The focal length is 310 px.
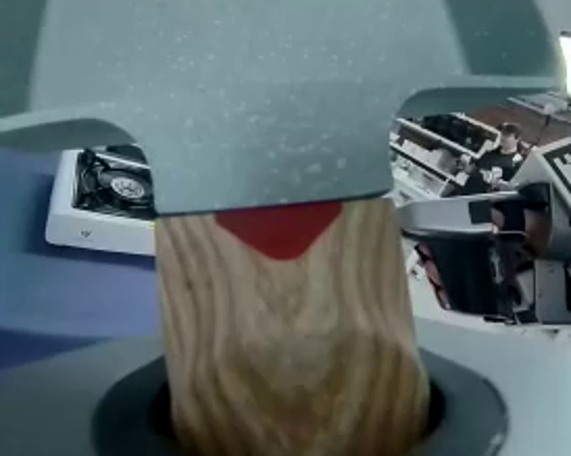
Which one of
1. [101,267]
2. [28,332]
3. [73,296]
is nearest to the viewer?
[28,332]

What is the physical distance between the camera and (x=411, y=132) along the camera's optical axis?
173.64 inches

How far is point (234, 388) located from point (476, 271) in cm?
24.2

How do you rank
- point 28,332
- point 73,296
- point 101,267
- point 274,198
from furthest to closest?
point 101,267, point 73,296, point 28,332, point 274,198

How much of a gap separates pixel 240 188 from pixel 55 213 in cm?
51.4

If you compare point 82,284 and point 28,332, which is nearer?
point 28,332

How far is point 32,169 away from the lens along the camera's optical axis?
0.582 metres

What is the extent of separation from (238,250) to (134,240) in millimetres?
540

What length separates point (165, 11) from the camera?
8.2 cm

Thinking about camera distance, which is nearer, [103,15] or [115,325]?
[103,15]

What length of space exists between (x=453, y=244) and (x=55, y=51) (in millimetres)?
276

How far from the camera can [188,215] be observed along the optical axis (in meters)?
0.064

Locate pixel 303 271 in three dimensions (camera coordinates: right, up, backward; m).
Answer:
(0.004, -0.009, -0.065)

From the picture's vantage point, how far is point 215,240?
2.56 inches

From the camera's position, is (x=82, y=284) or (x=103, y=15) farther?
(x=82, y=284)

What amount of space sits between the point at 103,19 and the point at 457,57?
126 mm

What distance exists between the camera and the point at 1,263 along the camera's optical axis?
386mm

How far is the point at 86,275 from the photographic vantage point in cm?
47.4

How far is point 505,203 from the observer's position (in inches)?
8.60

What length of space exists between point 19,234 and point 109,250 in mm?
157

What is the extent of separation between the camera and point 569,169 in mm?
203

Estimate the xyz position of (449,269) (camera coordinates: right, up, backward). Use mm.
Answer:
(134, -39, -250)

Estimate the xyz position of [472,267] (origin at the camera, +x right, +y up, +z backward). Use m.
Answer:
(0.151, -0.038, -0.242)
